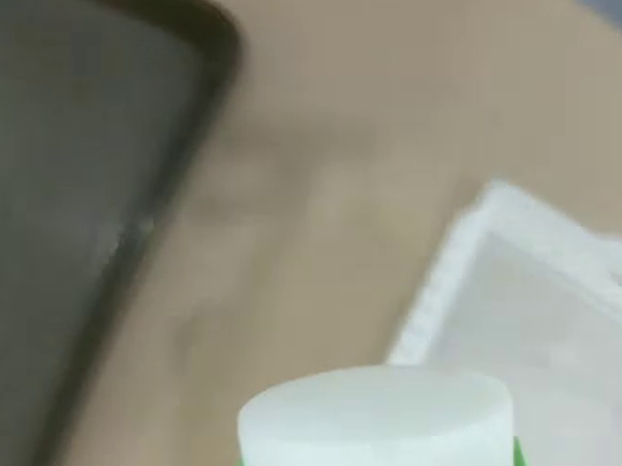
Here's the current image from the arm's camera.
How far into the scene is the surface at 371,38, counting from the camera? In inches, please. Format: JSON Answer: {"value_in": 14.2}
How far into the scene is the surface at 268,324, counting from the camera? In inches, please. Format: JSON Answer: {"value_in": 14.1}
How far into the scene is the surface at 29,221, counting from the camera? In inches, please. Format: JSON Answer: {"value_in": 13.6}
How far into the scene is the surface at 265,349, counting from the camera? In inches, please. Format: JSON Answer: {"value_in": 14.1}
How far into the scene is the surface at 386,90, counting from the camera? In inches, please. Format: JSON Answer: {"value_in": 14.2}
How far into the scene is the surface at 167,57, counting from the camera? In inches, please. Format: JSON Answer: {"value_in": 13.8}
